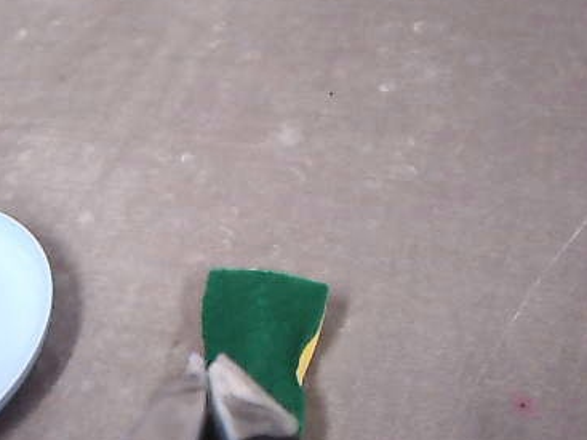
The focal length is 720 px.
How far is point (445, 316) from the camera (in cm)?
39.7
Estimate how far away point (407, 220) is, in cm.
44.8
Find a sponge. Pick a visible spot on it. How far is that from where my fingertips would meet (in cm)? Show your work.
Where the fingertips would meet: pixel (208, 381), depth: about 13.4 cm
Sponge: pixel (263, 317), depth: about 36.9 cm
Ahead = object depth - fingertip depth = 36.9 - 13.4 = 23.5 cm
Right of the fingertips: about 2.8 cm
Down from the fingertips: about 1.3 cm
Total distance = sqrt(ahead^2 + right^2 + down^2) = sqrt(23.5^2 + 2.8^2 + 1.3^2) = 23.7 cm
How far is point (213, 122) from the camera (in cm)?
53.4
